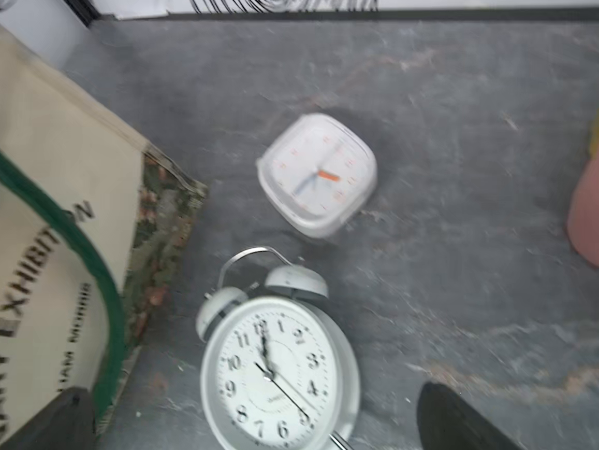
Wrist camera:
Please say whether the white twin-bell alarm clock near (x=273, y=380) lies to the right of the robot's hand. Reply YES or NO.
YES.
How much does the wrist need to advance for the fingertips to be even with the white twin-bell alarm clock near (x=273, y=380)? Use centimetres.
10.6 cm.
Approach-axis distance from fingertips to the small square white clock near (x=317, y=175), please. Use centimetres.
22.7 cm.
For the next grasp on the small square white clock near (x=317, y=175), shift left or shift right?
Right.
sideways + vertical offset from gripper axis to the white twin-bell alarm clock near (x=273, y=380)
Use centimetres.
1.2 cm right, 12.6 cm down.
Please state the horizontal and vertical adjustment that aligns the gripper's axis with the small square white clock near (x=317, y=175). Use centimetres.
5.4 cm right, 2.9 cm down.
